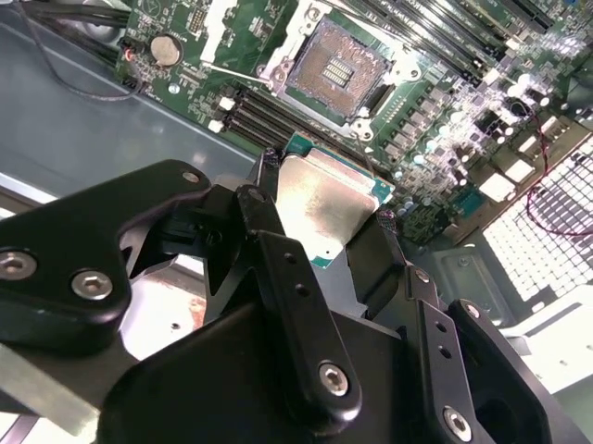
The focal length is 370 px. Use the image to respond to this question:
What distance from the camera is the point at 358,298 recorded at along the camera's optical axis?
5.44 inches

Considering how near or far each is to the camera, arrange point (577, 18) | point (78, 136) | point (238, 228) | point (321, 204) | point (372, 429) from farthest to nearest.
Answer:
point (577, 18), point (78, 136), point (321, 204), point (238, 228), point (372, 429)

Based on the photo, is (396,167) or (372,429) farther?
(396,167)

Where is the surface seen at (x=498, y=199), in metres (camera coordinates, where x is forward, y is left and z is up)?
(0.286, -0.159, 0.016)

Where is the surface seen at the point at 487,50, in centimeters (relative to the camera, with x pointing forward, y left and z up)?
(24.6, -13.0, 11.5)

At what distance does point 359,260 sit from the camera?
0.482 feet

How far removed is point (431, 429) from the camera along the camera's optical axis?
0.214 feet

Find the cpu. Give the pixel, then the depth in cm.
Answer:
[320, 208], 14.9 cm

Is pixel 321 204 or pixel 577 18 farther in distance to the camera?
pixel 577 18

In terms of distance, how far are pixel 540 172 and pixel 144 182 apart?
0.284 meters

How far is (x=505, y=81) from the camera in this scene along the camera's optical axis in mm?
263

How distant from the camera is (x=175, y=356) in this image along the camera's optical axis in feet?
0.203

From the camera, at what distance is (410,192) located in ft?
1.051

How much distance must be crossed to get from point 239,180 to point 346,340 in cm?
6.8

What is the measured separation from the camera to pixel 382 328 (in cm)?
9.5

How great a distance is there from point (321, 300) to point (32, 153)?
18.3 cm

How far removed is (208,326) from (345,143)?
248 mm

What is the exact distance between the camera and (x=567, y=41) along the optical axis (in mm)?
247
